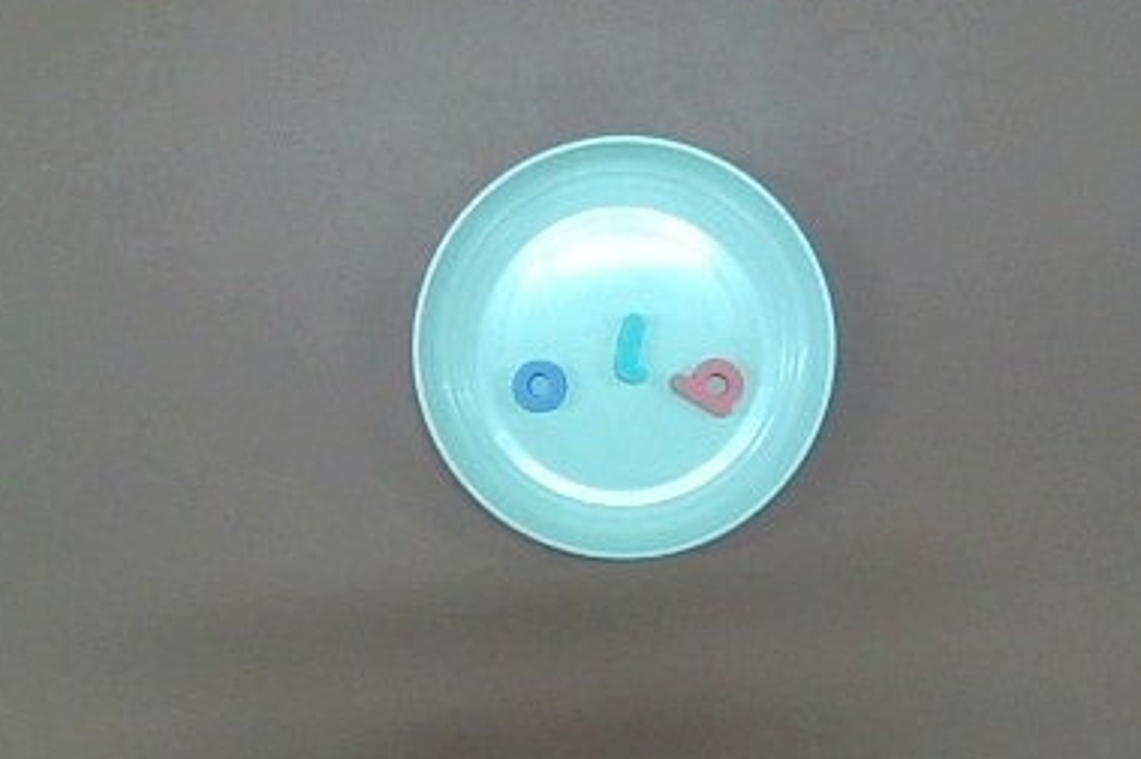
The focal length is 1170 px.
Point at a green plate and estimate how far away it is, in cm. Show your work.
Pixel: (627, 332)
Opposite edges: (435, 442), (812, 253)
Size in the image = √((812 - 435)² + (442 - 253)²) = 422 px
True size ≈ 19.8 cm
Distance from the camera = focal length · true size / size in the image = 1170 · 19.8 / 422 = 54.9 cm
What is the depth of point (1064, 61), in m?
0.56
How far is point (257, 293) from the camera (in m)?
0.57
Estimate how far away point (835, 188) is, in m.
0.57
